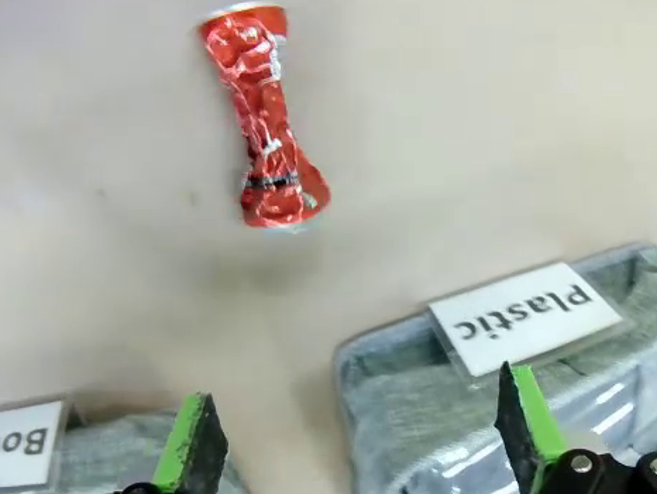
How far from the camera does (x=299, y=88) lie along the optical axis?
0.303 m

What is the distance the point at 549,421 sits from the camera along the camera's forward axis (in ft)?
0.359

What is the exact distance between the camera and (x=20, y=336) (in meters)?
0.306

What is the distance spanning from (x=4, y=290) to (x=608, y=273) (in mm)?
435

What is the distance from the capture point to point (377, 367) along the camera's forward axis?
329 millimetres

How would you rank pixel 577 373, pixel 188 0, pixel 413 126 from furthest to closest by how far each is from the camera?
pixel 413 126, pixel 188 0, pixel 577 373

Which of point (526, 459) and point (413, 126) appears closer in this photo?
point (526, 459)

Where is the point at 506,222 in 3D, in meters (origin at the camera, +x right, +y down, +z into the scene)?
(0.124, -0.018, 0.341)

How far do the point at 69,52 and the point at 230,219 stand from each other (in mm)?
150

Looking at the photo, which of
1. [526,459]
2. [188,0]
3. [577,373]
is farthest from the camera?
[188,0]

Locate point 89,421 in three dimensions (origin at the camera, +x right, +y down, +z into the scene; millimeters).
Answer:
(-171, 123, 324)

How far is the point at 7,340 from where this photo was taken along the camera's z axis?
305mm

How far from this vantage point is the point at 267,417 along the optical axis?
13.47 inches

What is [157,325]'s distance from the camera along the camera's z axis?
31.9 centimetres

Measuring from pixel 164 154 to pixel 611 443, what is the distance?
0.433m

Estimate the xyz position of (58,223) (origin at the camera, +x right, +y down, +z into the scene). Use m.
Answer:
(-0.173, -0.016, 0.297)

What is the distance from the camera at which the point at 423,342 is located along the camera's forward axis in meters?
0.339

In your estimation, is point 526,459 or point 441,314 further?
point 441,314

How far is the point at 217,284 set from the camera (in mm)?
319

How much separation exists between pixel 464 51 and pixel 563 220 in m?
0.141

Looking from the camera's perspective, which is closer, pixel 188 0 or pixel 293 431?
pixel 188 0

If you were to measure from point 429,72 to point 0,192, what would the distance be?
29.0 centimetres

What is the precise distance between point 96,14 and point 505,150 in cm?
28.2
